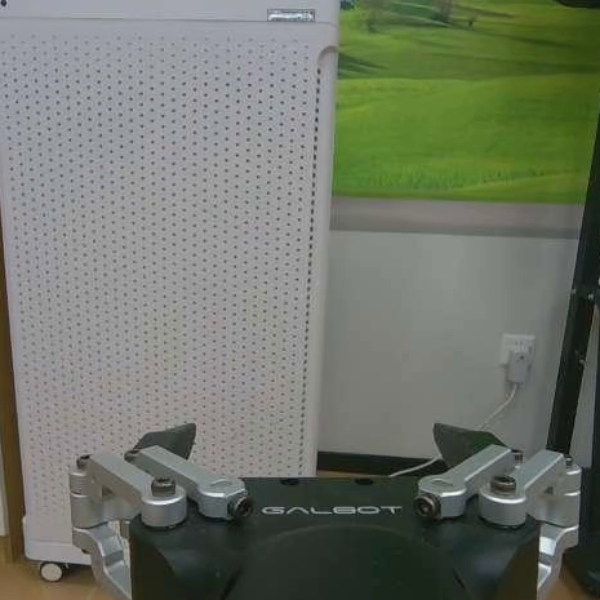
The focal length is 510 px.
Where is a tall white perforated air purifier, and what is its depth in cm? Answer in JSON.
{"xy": [165, 125], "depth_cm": 79.3}
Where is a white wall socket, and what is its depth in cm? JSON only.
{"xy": [512, 341], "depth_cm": 134.5}
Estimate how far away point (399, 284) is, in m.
1.343
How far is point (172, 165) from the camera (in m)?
0.806
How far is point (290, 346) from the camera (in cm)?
85.6
